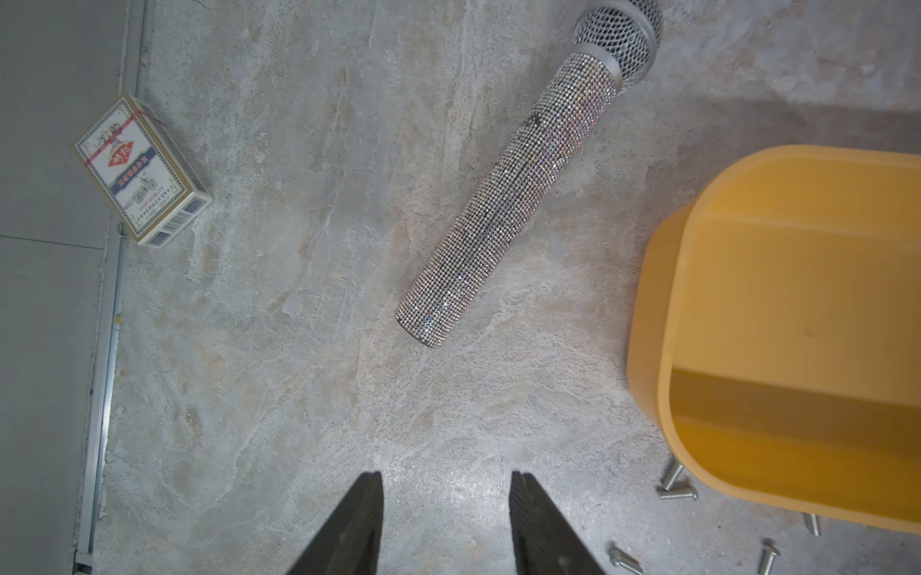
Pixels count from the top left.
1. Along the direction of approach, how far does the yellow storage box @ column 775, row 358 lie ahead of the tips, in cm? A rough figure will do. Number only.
11
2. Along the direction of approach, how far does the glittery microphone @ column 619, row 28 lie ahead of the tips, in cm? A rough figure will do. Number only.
15
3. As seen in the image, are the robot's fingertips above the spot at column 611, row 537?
yep
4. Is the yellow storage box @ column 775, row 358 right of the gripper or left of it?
right
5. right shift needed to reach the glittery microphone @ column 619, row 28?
yep
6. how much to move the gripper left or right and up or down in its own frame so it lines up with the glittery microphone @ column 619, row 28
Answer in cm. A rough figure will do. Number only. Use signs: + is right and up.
[9, 13]
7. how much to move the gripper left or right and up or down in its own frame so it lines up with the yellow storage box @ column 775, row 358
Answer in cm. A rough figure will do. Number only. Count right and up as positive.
[21, -4]
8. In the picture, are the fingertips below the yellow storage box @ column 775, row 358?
yep
